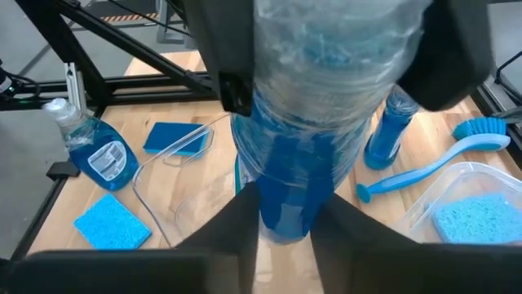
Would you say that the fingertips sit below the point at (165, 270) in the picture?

No.

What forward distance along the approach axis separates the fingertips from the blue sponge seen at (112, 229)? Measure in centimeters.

21.5 centimeters along the approach axis.

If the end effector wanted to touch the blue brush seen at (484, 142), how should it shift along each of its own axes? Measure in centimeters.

You'd move 32.9 centimeters to the right, 7.3 centimeters down and 27.8 centimeters forward.

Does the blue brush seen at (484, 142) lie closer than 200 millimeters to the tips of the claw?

No.

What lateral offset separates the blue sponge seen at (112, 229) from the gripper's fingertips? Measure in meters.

0.218 meters to the left, roughly.

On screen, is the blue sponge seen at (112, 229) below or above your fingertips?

In the frame, the blue sponge seen at (112, 229) is below the fingertips.

